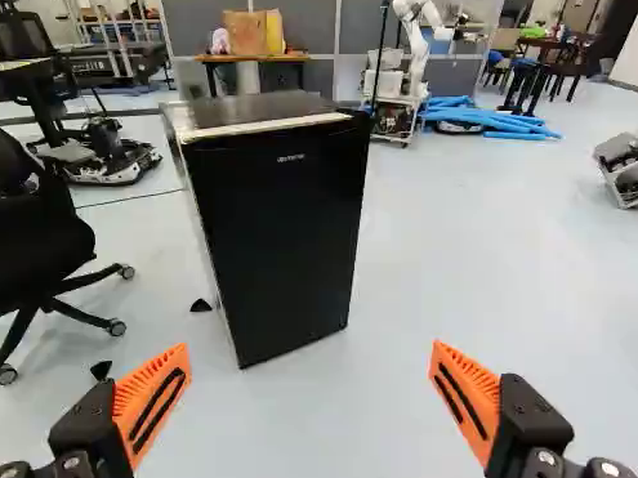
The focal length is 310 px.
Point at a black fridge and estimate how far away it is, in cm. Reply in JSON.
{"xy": [286, 237], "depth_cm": 85.5}
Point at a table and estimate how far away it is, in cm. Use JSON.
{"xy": [261, 58], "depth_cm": 254.6}
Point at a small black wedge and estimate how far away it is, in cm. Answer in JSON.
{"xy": [201, 304], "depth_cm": 138.3}
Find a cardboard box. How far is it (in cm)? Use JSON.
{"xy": [244, 32], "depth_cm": 238.6}
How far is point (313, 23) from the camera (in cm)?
290.4
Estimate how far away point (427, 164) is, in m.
2.69
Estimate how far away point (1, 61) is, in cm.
200.7
